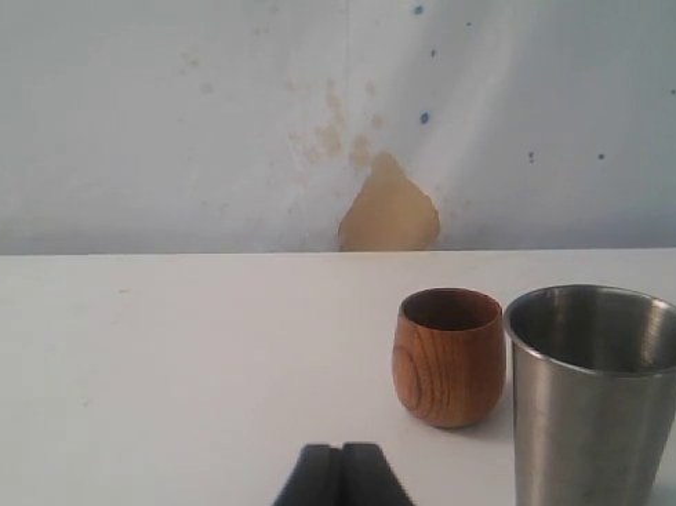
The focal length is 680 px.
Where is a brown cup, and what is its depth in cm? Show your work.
Position in the image: (449, 350)
Opposite edges: (449, 288), (449, 426)
Apparent size = 426 − 288 = 138 px
Real size ≈ 9.0 cm
Distance = focal length × real size ÷ apparent size = 680 × 9.0 ÷ 138 = 44.3 cm
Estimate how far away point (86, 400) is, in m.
0.487
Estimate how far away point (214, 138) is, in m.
0.705
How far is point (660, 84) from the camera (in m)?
0.665
